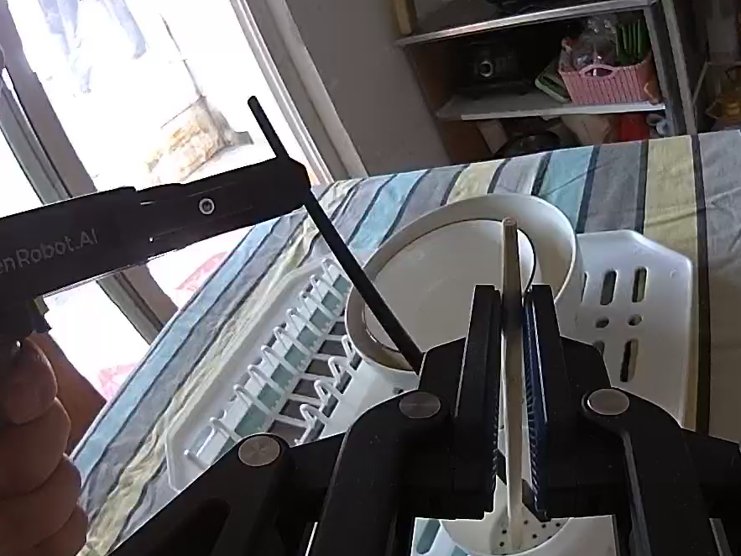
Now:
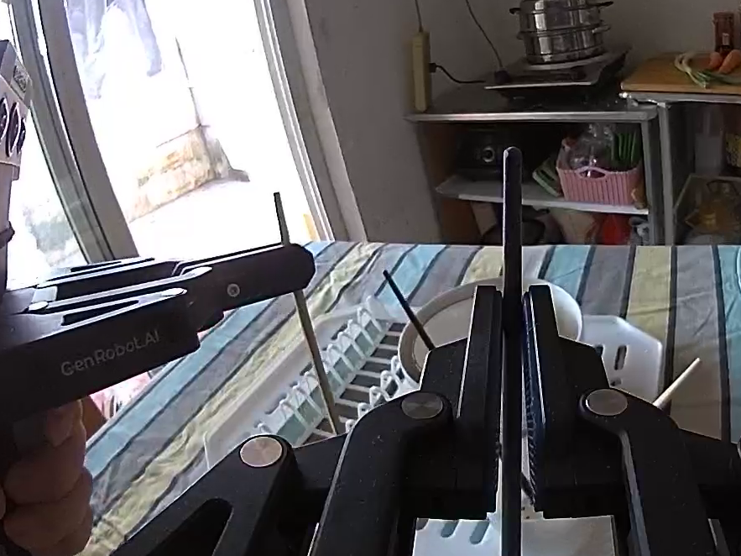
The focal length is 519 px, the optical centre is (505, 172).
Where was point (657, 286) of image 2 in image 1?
[679, 186]
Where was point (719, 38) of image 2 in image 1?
out of view
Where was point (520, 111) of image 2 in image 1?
[511, 15]
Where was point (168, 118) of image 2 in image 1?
[165, 95]
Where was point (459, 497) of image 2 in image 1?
on the gripper
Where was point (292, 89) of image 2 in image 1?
[265, 36]
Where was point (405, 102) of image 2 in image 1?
[389, 28]
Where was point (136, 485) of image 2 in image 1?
[112, 498]
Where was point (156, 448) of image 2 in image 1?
[130, 454]
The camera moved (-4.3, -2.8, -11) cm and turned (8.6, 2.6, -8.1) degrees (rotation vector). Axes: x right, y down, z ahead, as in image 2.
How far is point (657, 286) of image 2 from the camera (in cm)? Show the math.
Same point in image 1: (679, 186)
Lens distortion: too large to triangulate
Depth ≈ 54.8 cm
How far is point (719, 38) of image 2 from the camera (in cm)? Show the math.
Same point in image 1: out of view, so can't triangulate
Depth ≈ 142.4 cm
